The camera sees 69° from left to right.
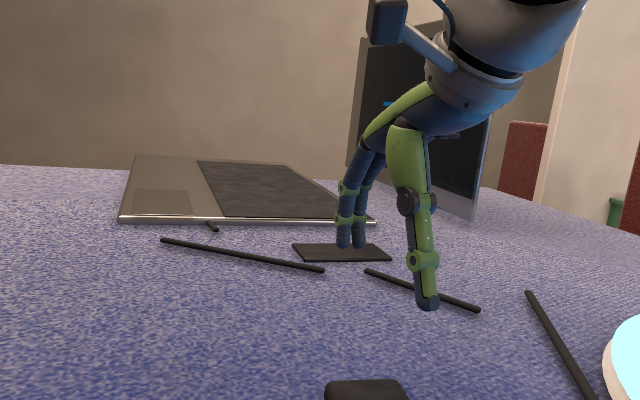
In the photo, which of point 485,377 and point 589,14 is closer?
point 485,377

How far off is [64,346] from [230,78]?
8.850 feet

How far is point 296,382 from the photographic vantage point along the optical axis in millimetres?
428

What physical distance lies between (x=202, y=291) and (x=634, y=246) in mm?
1017

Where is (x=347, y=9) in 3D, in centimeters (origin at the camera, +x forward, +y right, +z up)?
(309.9, 18.4, 127.4)

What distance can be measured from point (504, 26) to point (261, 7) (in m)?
2.928

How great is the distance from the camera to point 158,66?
9.212 feet

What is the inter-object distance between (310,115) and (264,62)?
1.527 feet

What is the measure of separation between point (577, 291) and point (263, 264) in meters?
0.505

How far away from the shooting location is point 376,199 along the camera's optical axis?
1305 mm

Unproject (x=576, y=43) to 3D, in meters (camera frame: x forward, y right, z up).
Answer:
(2.326, 1.288, 0.786)

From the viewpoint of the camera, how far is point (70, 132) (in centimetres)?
273.8

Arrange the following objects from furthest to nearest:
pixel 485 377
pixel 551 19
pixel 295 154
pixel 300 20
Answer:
1. pixel 295 154
2. pixel 300 20
3. pixel 485 377
4. pixel 551 19

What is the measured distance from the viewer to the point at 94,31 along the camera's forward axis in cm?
265.7

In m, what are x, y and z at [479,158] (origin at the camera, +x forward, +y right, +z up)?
(1.041, 0.358, 0.093)

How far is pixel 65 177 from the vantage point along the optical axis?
1155mm

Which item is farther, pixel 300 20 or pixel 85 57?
pixel 300 20

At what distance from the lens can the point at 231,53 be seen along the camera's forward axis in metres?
2.926

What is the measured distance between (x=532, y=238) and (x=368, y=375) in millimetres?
753

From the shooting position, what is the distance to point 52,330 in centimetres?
46.9

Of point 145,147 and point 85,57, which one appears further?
point 145,147

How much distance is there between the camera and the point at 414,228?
32.4 cm

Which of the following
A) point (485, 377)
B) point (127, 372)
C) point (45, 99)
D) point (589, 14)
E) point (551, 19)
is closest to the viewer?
point (551, 19)
